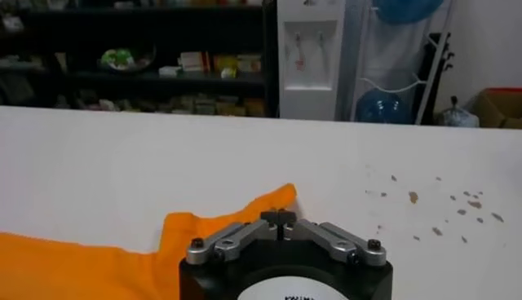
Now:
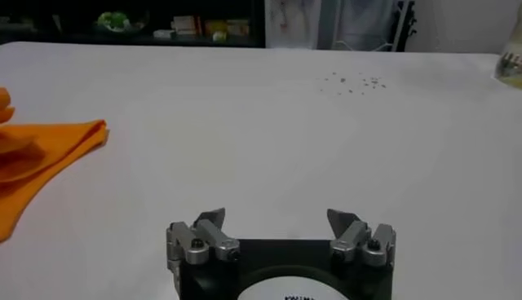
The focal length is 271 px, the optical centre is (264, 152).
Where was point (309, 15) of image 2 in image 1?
[329, 51]
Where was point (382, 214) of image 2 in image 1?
out of view
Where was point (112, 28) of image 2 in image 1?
[116, 66]
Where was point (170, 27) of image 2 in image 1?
[176, 63]
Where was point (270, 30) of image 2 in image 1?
[284, 69]
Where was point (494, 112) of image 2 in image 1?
out of view
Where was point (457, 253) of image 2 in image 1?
out of view
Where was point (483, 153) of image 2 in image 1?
out of view
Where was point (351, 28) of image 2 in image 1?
[375, 63]
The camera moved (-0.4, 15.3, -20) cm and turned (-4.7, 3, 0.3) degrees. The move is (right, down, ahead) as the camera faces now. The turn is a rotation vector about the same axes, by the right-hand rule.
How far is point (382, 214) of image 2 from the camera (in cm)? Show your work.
Match in image 1: out of view, so can't triangulate
Estimated depth ≈ 25.8 cm
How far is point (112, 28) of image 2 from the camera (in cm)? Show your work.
Match in image 1: (116, 66)
Lens distortion: small
With the camera's turn undone = (116, 66) rotated by (4.7, -3, -0.3) degrees = (92, 39)
Disparity in x = 92 - 112 = -20 px
Pixels from centre = 92 - 264 = -172 px
Depth = (focal length * move right - pixels from centre * move ahead) / disparity = (271 * (-0.4) - (-172) * (-20)) / (-20) = (-108.4 - 3440) / (-20) = -3548.4 / (-20) = 177.4 cm
